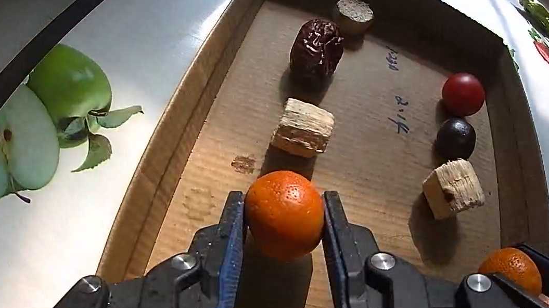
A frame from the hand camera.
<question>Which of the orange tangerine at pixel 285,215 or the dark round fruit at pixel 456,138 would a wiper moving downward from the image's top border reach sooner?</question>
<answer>the dark round fruit</answer>
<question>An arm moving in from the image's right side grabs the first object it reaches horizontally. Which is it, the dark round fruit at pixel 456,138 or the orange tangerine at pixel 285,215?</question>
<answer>the dark round fruit</answer>
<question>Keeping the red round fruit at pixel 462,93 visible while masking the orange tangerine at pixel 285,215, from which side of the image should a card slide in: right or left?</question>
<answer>left</answer>
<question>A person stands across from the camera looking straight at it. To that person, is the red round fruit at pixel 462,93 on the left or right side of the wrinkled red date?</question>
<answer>left</answer>
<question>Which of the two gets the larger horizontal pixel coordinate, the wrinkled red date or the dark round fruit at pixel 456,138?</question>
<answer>the dark round fruit</answer>
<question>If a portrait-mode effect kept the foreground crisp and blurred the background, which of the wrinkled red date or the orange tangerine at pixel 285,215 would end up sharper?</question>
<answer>the orange tangerine</answer>
